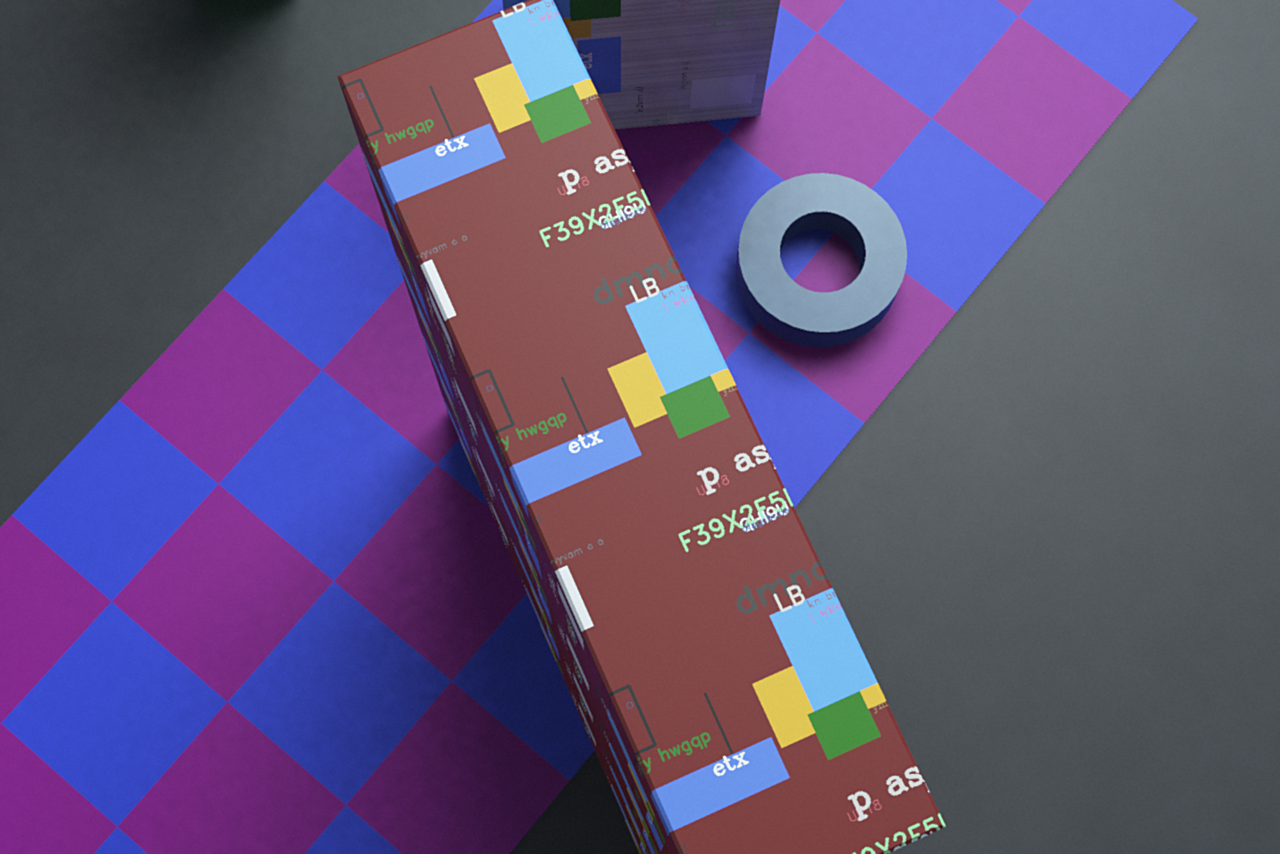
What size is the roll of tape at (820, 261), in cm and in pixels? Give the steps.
Real size ≈ 6.5 cm
Edge pixels: (798, 343), (843, 176)
Size in the image = sqrt((843 - 798)^2 + (343 - 176)^2) = 173 px
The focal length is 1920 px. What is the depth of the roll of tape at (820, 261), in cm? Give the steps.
Depth = focal length * real size / size in the image = 1920 * 6.5 / 173 = 72.1 cm
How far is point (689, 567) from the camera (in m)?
0.407
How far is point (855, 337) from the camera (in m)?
0.720
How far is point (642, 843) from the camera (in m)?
0.596
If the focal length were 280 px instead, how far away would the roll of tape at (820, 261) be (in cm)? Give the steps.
Depth = focal length * real size / size in the image = 280 * 6.5 / 173 = 10.5 cm
